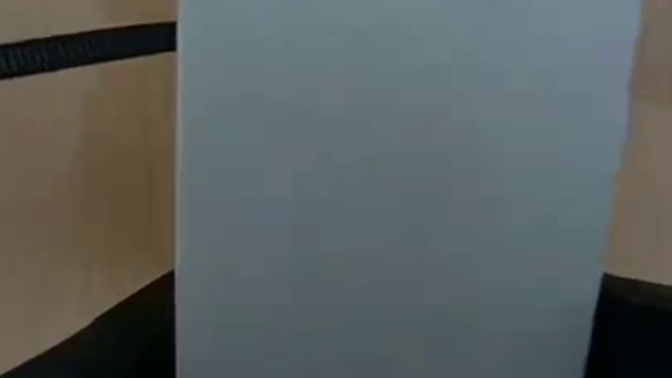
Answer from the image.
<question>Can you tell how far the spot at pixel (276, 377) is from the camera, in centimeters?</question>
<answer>Maybe 7.0 cm.</answer>
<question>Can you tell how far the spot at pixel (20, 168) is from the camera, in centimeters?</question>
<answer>Maybe 10.3 cm.</answer>
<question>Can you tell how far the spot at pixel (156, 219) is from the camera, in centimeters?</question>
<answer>Maybe 10.8 cm.</answer>
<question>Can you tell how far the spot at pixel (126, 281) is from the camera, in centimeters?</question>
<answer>Maybe 11.0 cm.</answer>
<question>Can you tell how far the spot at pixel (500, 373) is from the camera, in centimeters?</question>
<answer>Maybe 7.3 cm.</answer>
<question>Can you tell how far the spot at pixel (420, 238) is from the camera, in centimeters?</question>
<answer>Maybe 6.8 cm.</answer>
